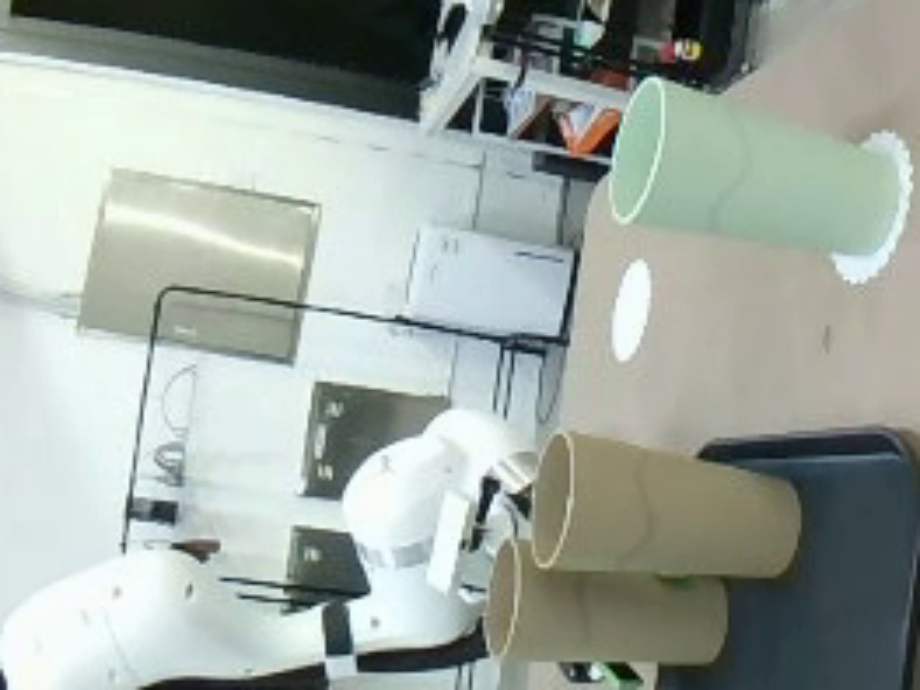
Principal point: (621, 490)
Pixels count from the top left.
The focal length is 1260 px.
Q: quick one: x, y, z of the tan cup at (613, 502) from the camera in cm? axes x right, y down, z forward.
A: (-0.6, -0.3, 74.1)
